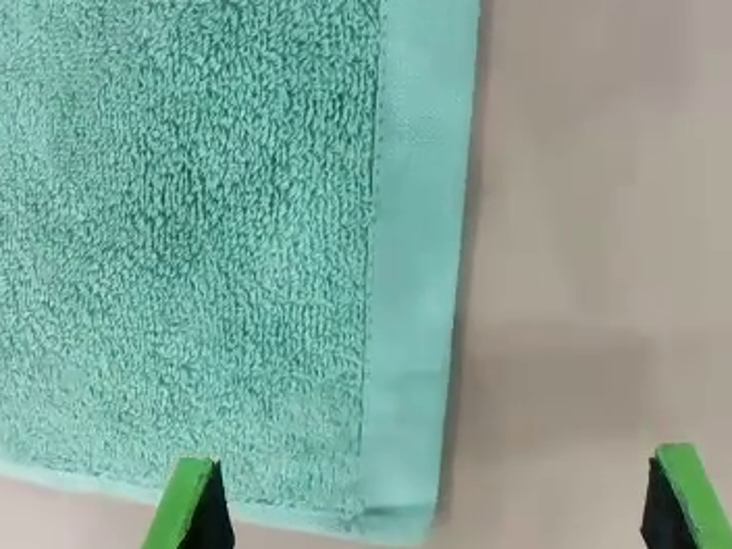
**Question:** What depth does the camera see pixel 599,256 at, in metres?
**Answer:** I'd estimate 0.155 m.

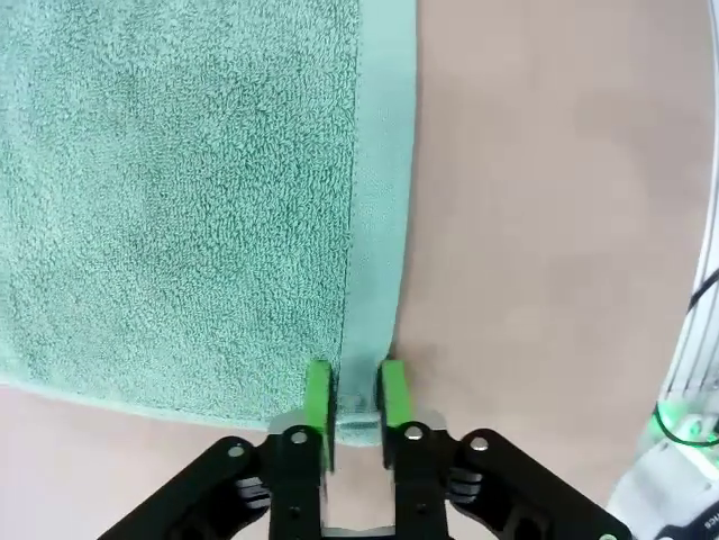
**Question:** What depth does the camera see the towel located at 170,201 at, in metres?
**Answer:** I'd estimate 0.134 m.

